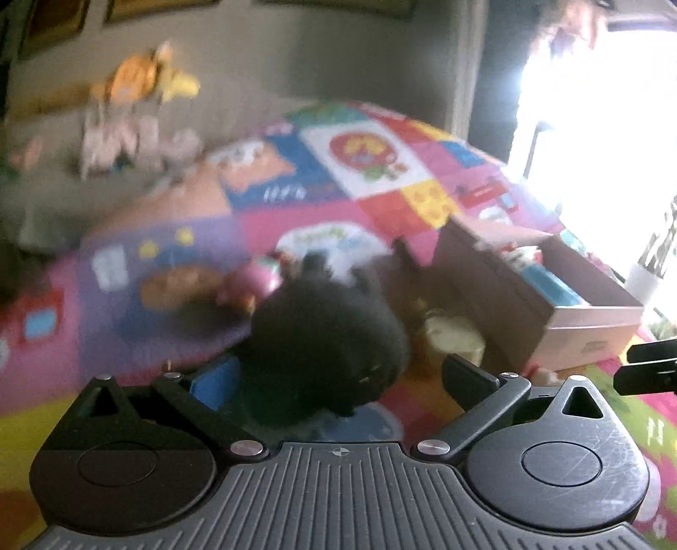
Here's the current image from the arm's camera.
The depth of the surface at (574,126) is 2.088 meters.
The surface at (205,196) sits 0.365 meters from the camera.
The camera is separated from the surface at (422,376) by 0.210 meters.
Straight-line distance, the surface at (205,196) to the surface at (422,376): 0.324 meters.
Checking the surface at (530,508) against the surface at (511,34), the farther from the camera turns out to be the surface at (511,34).
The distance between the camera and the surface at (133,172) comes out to 0.836 meters.
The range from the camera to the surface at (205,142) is 1.085 meters.
